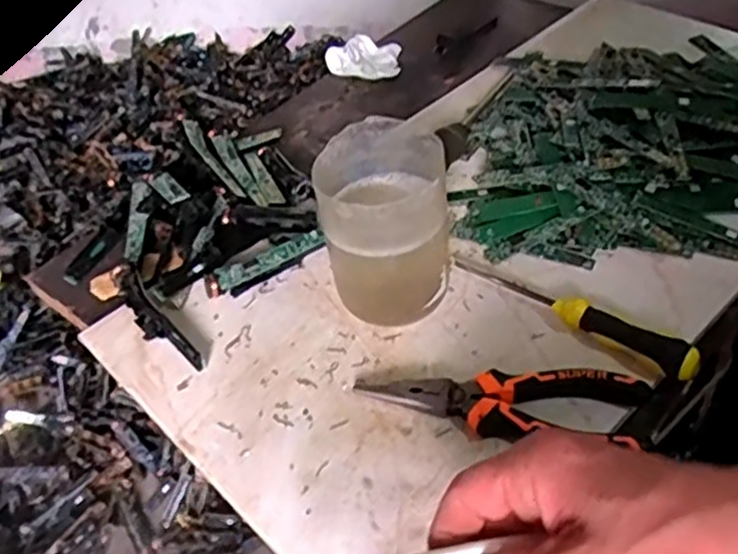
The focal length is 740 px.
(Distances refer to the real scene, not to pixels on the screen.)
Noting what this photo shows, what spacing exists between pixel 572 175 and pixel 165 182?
0.286 metres

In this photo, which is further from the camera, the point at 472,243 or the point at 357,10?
the point at 357,10

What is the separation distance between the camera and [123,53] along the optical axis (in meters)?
1.405

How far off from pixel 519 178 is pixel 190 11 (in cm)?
103.2

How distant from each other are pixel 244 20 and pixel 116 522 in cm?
91.7

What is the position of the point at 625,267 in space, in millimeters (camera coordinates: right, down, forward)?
(168, -6, 486)

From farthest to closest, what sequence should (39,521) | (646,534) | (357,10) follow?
1. (357,10)
2. (39,521)
3. (646,534)

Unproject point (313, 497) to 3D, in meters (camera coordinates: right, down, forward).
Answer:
(-0.029, 0.116, 0.390)

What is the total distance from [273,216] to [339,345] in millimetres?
121

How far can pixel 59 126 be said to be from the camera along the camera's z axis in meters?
1.344

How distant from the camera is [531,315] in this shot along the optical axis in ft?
1.515

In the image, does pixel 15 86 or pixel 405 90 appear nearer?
pixel 405 90

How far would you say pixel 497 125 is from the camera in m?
0.590

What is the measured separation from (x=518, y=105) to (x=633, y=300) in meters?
0.200

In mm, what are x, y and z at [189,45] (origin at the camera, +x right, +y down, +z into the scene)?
(-333, -428, 1374)

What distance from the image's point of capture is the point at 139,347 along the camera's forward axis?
471 millimetres

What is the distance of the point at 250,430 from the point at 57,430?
0.556 meters

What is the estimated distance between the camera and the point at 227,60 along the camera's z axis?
1368mm

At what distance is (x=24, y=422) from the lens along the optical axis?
91.2 centimetres

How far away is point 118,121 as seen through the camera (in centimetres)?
131.1

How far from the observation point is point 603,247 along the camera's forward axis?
1.616 feet

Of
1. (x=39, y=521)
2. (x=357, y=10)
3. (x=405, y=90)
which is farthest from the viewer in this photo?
(x=357, y=10)

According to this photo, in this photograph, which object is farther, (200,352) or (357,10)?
(357,10)
